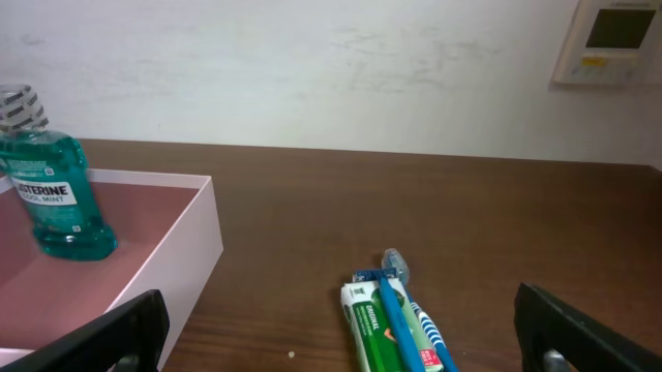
### If the wrist camera were aimed at the teal mouthwash bottle at pixel (42, 156), which way should it pan to aim at the green packet at pixel (375, 346), right or left?
right

### If the aim is to nudge the teal mouthwash bottle at pixel (42, 156) so it ends up further from the green packet at pixel (375, 346), should the gripper contact the teal mouthwash bottle at pixel (42, 156) on its left or right side from the camera's perspective?
right

